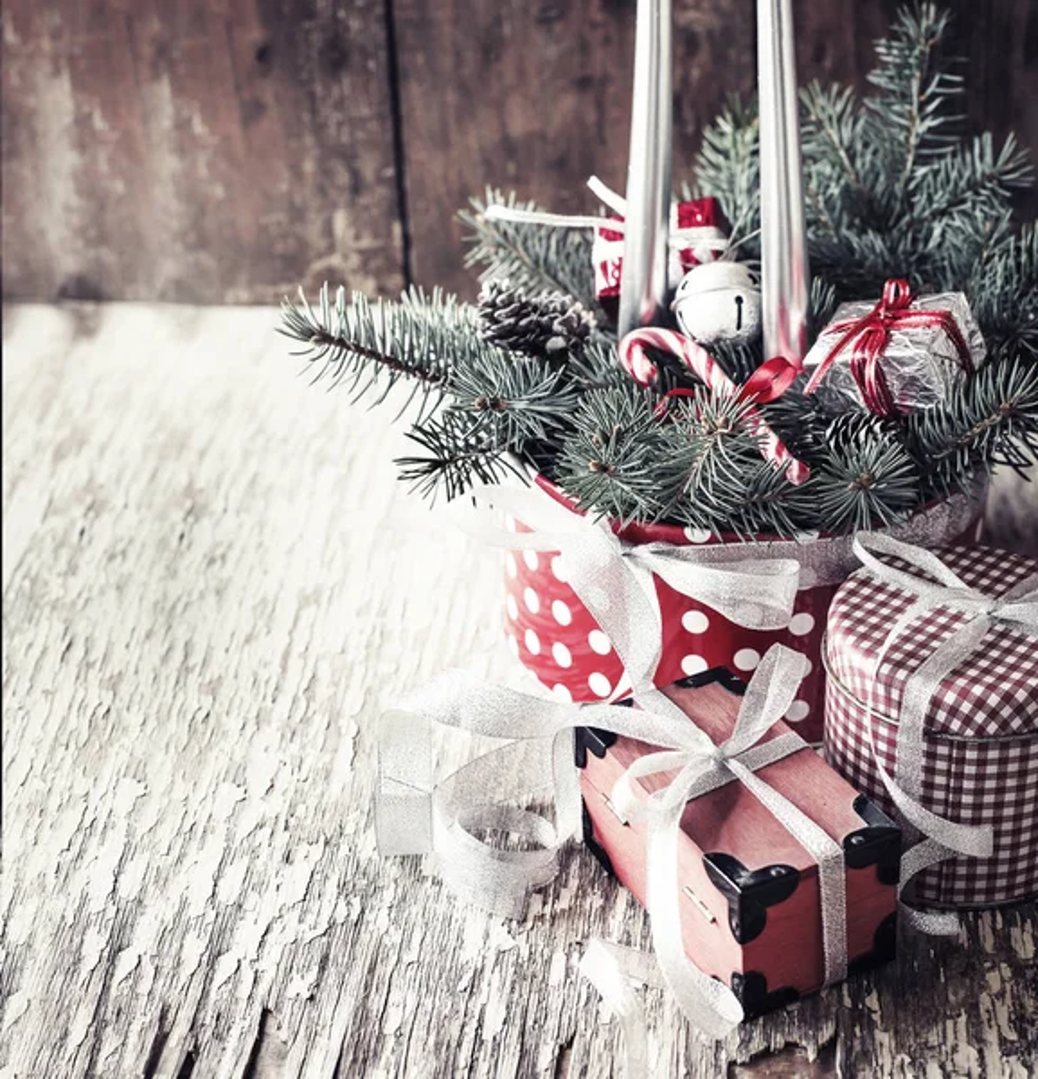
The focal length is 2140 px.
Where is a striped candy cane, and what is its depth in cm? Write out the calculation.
Position in the image: (715, 382)
Opposite edges: (632, 331), (810, 470)
Size in pixels = sqrt((810 - 632)**2 + (470 - 331)**2) = 226 px
Physical size ~ 7.2 cm
Depth = focal length * physical size / size in pixels = 2140 * 7.2 / 226 = 68.2 cm
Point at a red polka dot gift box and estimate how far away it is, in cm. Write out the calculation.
Position in the image: (686, 617)
Opposite edges: (510, 639), (974, 527)
Size in pixels = sqrt((974 - 510)**2 + (639 - 527)**2) = 477 px
Physical size ~ 15.1 cm
Depth = focal length * physical size / size in pixels = 2140 * 15.1 / 477 = 67.7 cm
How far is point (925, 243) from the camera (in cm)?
79.6
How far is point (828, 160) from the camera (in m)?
0.812
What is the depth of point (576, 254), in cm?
80.1
